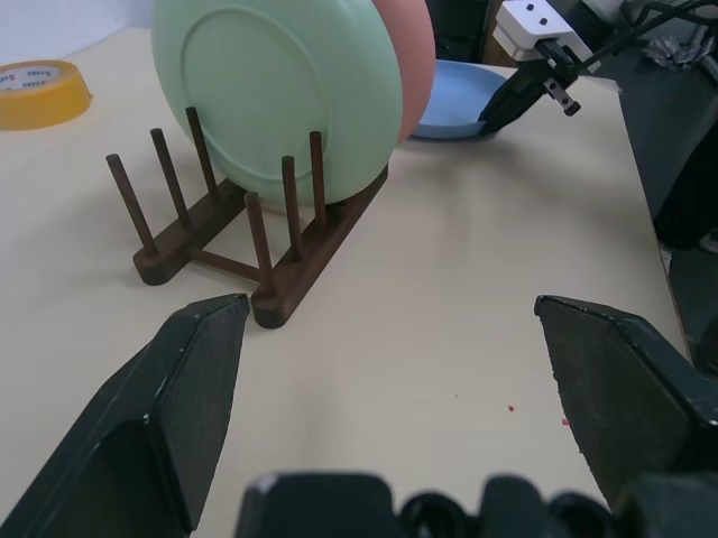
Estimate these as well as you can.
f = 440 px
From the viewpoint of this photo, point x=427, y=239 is 0.344 metres away.
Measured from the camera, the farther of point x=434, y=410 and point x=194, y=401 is point x=434, y=410.
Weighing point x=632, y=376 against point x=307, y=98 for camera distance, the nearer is point x=632, y=376.
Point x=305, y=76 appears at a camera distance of 0.260 metres.
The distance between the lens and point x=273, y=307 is 0.268 metres.
